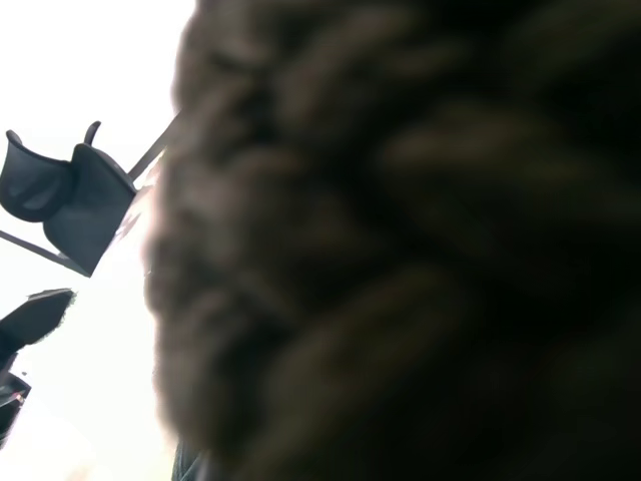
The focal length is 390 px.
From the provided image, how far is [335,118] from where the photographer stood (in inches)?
2.37

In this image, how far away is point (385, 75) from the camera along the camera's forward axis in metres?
0.057

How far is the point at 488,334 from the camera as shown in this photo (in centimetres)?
5.4

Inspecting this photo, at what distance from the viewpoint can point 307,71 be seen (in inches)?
2.47

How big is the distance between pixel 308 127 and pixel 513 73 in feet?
0.098

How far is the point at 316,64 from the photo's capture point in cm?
6.2

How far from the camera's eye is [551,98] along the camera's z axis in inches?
1.98

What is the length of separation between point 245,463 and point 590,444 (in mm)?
43

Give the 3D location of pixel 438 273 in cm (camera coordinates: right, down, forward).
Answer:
(1.8, 0.5, 6.0)

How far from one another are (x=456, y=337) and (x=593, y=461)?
3.0 cm

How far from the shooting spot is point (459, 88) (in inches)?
2.10

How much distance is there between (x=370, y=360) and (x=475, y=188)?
29 millimetres

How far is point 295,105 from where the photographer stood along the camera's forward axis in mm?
63

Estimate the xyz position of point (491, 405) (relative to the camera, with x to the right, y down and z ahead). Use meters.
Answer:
(0.022, 0.022, 0.051)

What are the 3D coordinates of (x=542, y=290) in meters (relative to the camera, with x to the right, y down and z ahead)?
(0.031, 0.007, 0.054)

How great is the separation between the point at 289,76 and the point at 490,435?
61 mm

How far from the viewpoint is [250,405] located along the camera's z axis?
2.08 inches
